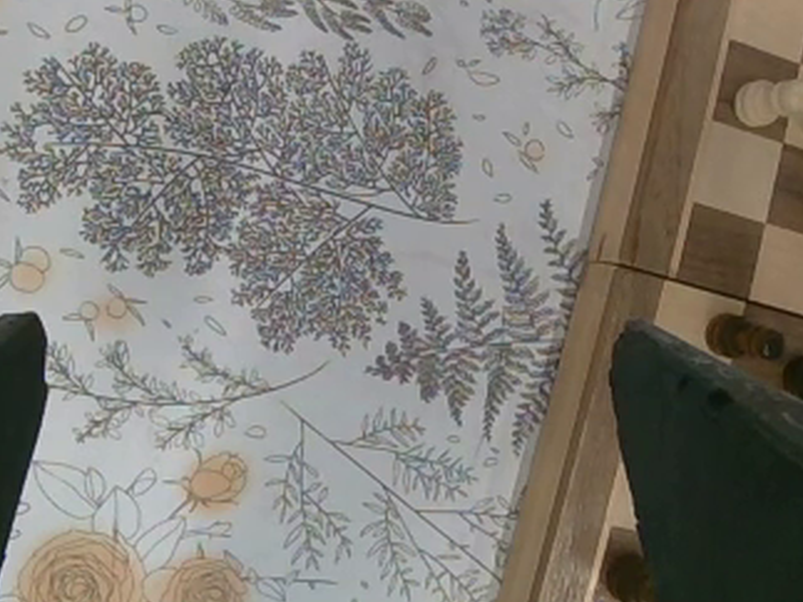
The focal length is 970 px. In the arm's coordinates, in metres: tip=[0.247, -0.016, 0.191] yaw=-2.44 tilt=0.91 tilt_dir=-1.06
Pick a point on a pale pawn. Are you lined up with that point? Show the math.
Pale pawn: at (764, 103)
Where the gripper would land, going straight down: (198, 280)
Offset right in the image ≈ 0.193 m
Offset up in the image ≈ 0.063 m
Image right, in the arm's axes = (cos(yaw), sin(yaw)) = (cos(-2.44), sin(-2.44)) = (-0.764, -0.645)
Image up, in the arm's axes = (-sin(yaw), cos(yaw)) = (0.645, -0.764)
Move = offset right · image right + offset up · image up = 0.193 · (-0.764, -0.645) + 0.063 · (0.645, -0.764) = (-0.107, -0.173) m
Target = tip + move = (0.247, -0.016) + (-0.107, -0.173) = (0.140, -0.189) m
Length of the move = √((-0.107)² + (-0.173)²) = 0.203 m
Lined up (within 0.02 m)? 0.203 ≥ 0.02, so no
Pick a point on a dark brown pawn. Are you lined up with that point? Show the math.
Dark brown pawn: at (737, 337)
Where the gripper would land, going straight down: (198, 280)
Offset right in the image ≈ 0.185 m
Offset up in the image ≈ -0.019 m
Image right, in the arm's axes = (cos(yaw), sin(yaw)) = (cos(-2.44), sin(-2.44)) = (-0.764, -0.645)
Image up, in the arm's axes = (-sin(yaw), cos(yaw)) = (0.645, -0.764)
Move = offset right · image right + offset up · image up = 0.185 · (-0.764, -0.645) + (-0.019) · (0.645, -0.764) = (-0.154, -0.105) m
Target = tip + move = (0.247, -0.016) + (-0.154, -0.105) = (0.093, -0.121) m
Length of the move = √((-0.154)² + (-0.105)²) = 0.186 m
Lined up (within 0.02 m)? 0.186 ≥ 0.02, so no
